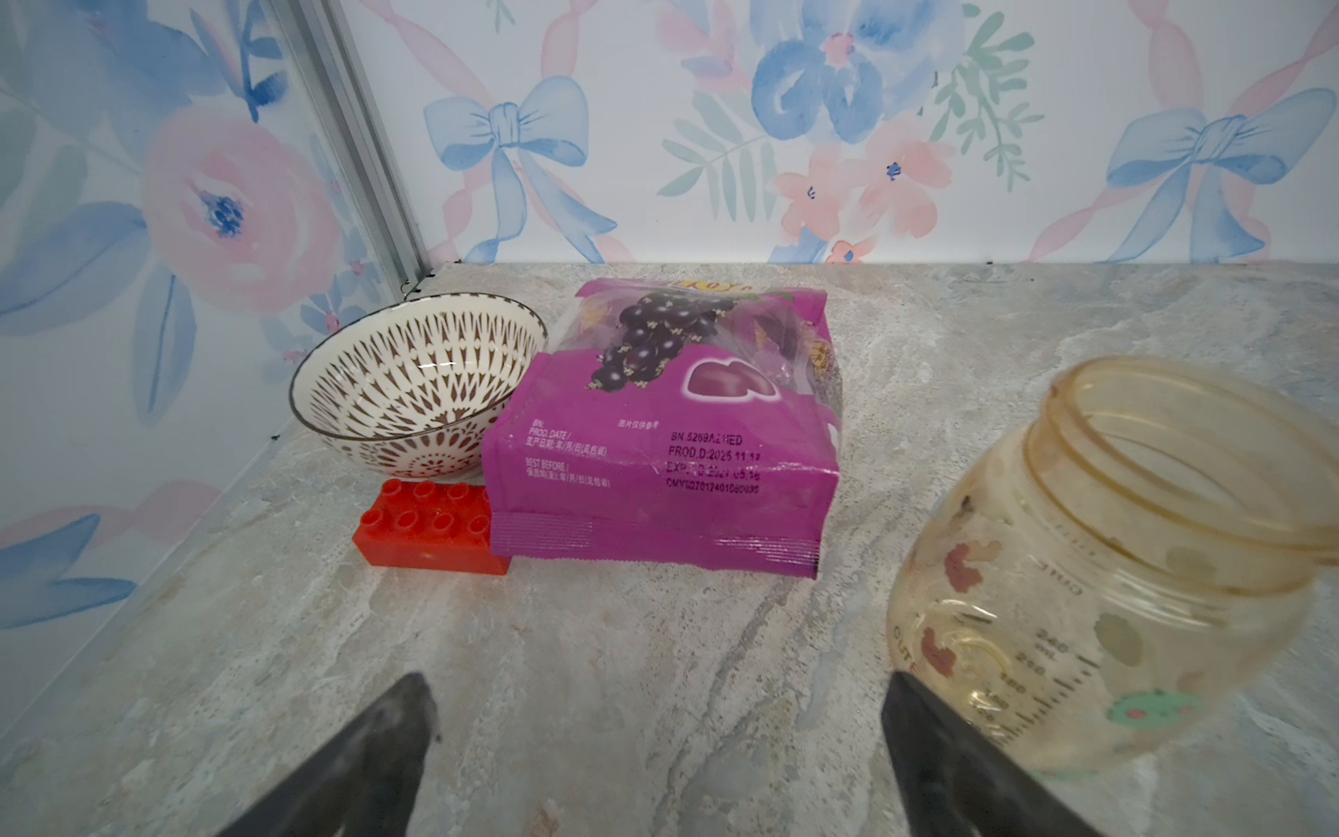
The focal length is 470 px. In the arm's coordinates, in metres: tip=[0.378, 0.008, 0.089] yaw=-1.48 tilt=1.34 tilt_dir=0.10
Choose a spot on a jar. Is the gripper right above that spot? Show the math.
Jar: pixel (1123, 550)
Spot straight below the gripper: (672, 805)
Offset right in the image ≈ 0.099 m
Offset up in the image ≈ 0.019 m
Image right, in the arm's axes = (cos(yaw), sin(yaw)) = (cos(-1.48), sin(-1.48)) = (0.091, -0.996)
Image up, in the arm's axes = (-sin(yaw), cos(yaw)) = (0.996, 0.091)
Move = offset right × image right + offset up × image up = 0.099 × (0.091, -0.996) + 0.019 × (0.996, 0.091) = (0.028, -0.097) m
Target = tip + move = (0.378, 0.008) + (0.028, -0.097) = (0.406, -0.089) m
Distance to move = √(0.028² + (-0.097)²) = 0.101 m
Lined up (within 0.02 m)? 0.101 ≥ 0.02, so no
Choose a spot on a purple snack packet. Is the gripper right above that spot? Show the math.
Purple snack packet: pixel (662, 437)
Spot straight below the gripper: (672, 805)
Offset right in the image ≈ 0.001 m
Offset up in the image ≈ 0.086 m
Image right, in the arm's axes = (cos(yaw), sin(yaw)) = (cos(-1.48), sin(-1.48)) = (0.091, -0.996)
Image up, in the arm's axes = (-sin(yaw), cos(yaw)) = (0.996, 0.091)
Move = offset right × image right + offset up × image up = 0.001 × (0.091, -0.996) + 0.086 × (0.996, 0.091) = (0.086, 0.007) m
Target = tip + move = (0.378, 0.008) + (0.086, 0.007) = (0.464, 0.015) m
Distance to move = √(0.086² + 0.007²) = 0.086 m
Lined up (within 0.02 m)? 0.086 ≥ 0.02, so no
